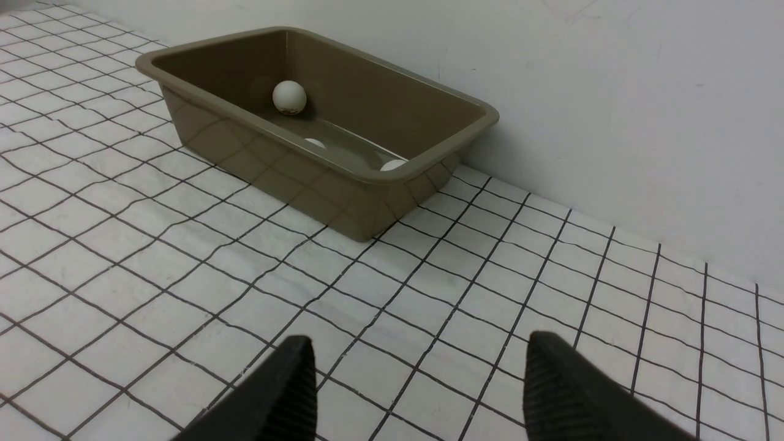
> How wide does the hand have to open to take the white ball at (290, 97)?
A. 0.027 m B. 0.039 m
B
